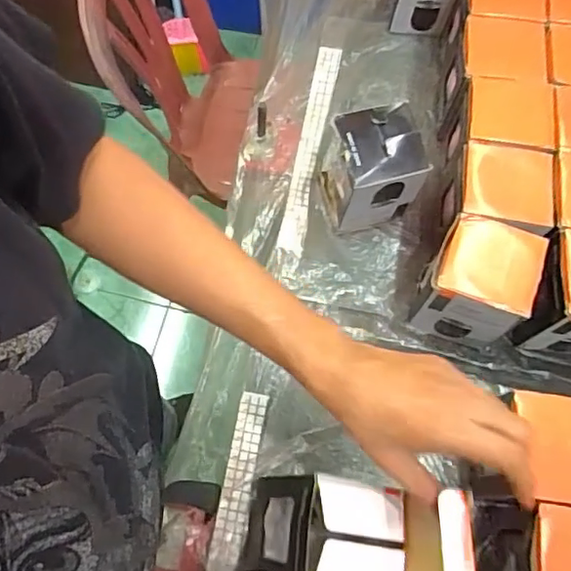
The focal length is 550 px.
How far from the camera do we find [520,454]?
0.376 meters

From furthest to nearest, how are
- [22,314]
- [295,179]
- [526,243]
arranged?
[295,179] → [526,243] → [22,314]

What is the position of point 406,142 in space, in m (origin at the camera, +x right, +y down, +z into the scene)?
(0.125, -0.149, 0.584)

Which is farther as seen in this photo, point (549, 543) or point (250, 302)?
point (549, 543)

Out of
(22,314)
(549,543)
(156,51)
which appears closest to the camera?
(22,314)

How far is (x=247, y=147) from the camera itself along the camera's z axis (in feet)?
2.480

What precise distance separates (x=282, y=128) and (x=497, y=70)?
0.890ft

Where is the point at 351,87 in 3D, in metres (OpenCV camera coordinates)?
(0.093, -0.282, 0.787)

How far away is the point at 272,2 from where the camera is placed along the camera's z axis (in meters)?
1.178

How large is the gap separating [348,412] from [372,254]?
325 millimetres

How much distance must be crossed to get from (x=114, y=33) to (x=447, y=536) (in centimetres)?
89.2

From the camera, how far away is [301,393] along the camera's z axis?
2.054 feet

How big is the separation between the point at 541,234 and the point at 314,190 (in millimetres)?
268

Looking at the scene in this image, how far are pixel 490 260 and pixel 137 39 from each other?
805 millimetres

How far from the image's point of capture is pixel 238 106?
1342 millimetres

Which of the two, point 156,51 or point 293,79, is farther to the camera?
point 156,51

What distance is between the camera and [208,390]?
0.626 meters

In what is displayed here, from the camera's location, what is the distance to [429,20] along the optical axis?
31.14 inches

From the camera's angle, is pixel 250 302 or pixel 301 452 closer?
pixel 250 302

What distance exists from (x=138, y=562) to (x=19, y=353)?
0.659 ft

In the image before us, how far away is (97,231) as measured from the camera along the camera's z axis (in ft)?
1.265

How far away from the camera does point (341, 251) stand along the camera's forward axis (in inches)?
27.14

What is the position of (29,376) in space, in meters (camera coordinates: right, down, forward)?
(-0.110, 0.039, 0.231)
